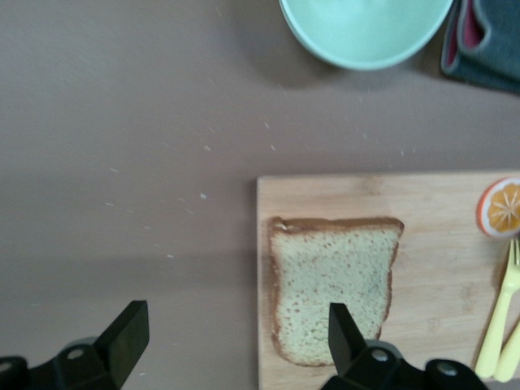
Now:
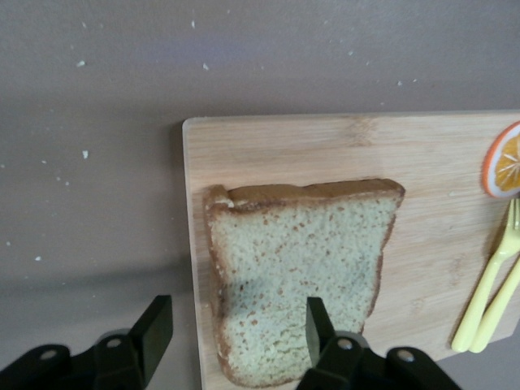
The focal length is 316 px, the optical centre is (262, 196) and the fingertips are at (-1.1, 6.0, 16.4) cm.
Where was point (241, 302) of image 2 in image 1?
[289, 294]
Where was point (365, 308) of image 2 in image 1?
[380, 313]
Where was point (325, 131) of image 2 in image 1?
[346, 184]
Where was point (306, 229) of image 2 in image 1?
[332, 247]
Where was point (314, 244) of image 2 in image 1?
[338, 259]
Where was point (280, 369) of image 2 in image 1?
[316, 353]
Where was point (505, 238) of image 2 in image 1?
[509, 272]
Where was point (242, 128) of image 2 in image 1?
[293, 182]
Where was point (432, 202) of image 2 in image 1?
[435, 237]
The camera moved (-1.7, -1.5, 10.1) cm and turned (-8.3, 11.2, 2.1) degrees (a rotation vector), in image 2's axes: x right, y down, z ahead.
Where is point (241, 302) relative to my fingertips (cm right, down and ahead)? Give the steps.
Same point in image 1: (289, 294)
Lens distortion: small
Without the rotation = (289, 294) rotated by (8.3, -11.2, -2.1) degrees = (230, 246)
Disparity in y = 246 - 302 = -56 px
Pixels from centre = 246 - 196 = 50 px
Depth = (focal length * move down - pixels from centre * move ahead) / disparity = (316 * (-1.5) - 50 * 10.1) / (-56) = (-474 - 505) / (-56) = -979 / (-56) = 17.5 cm
Right of the camera = (x - centre x) * depth / focal length = (241 - 262) * 17.5 / 316 = -1.2 cm
Down from the camera = (y - centre y) * depth / focal length = (302 - 196) * 17.5 / 316 = 5.9 cm
Offset = (right, down, depth) - fingertips = (-1.2, 5.9, 17.5) - (-1.1, 6.0, 16.4) = (-0.1, -0.1, 1.1) cm
If I closed now, would that point be between the fingertips? maybe
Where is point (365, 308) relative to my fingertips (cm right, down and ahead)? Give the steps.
Same point in image 1: (380, 313)
Lens distortion: small
Without the rotation = (380, 313) rotated by (8.3, -11.2, -2.1) degrees = (313, 256)
Disparity in x = 313 - 365 = -52 px
Pixels from centre = 313 - 262 = 51 px
Depth = (focal length * move right - pixels from centre * move ahead) / disparity = (316 * (-1.7) - 51 * 10.1) / (-52) = (-537.2 - 515.1) / (-52) = -1052.3 / (-52) = 20.2 cm
Right of the camera = (x - centre x) * depth / focal length = (365 - 262) * 20.2 / 316 = 6.6 cm
Down from the camera = (y - centre y) * depth / focal length = (308 - 196) * 20.2 / 316 = 7.2 cm
Offset = (right, down, depth) - fingertips = (6.6, 7.2, 20.2) - (-1.1, 6.0, 16.4) = (7.7, 1.2, 3.8) cm
If I closed now, would that point be between the fingertips? no
